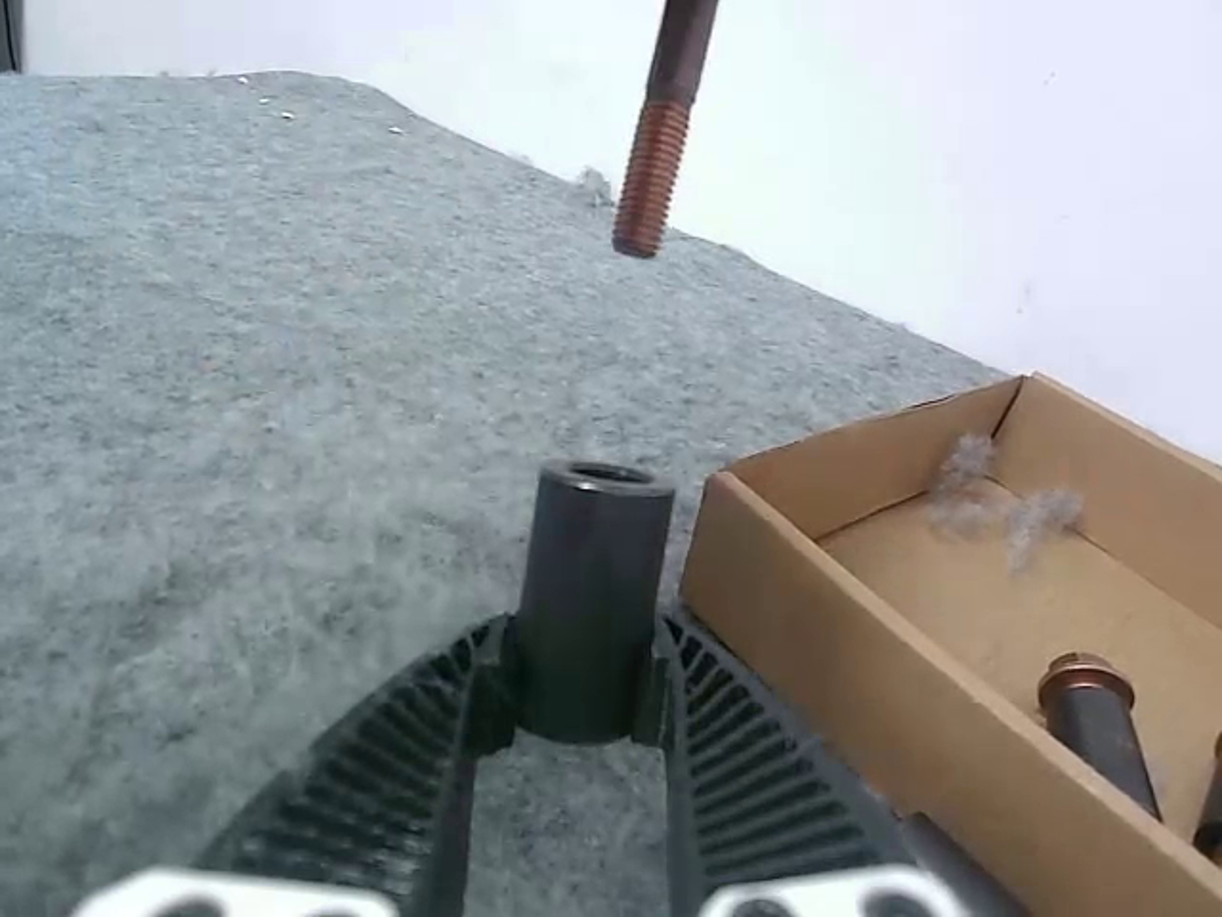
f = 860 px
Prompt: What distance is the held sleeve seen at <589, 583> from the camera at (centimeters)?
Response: In camera coordinates, the held sleeve seen at <589, 583> has a depth of 11.7cm.

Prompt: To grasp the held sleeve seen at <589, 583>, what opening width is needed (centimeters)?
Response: To grasp the held sleeve seen at <589, 583>, the gripper must open about 1.9cm.

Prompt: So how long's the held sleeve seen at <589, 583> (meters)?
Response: In the real world, the longest dimension of the held sleeve seen at <589, 583> is about 0.040m.

